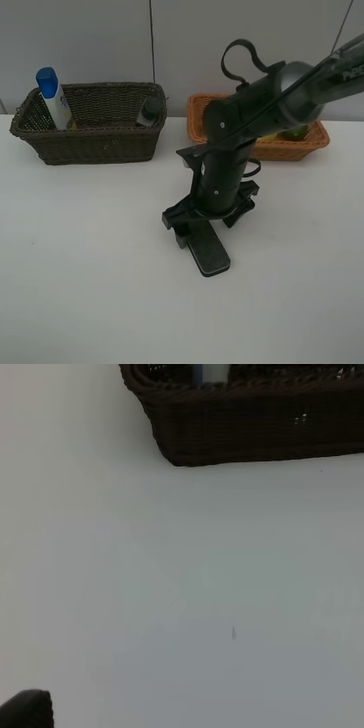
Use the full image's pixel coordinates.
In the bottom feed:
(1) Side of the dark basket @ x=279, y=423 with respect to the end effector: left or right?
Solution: right
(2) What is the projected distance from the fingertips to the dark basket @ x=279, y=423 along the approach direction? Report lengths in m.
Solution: roughly 0.409 metres
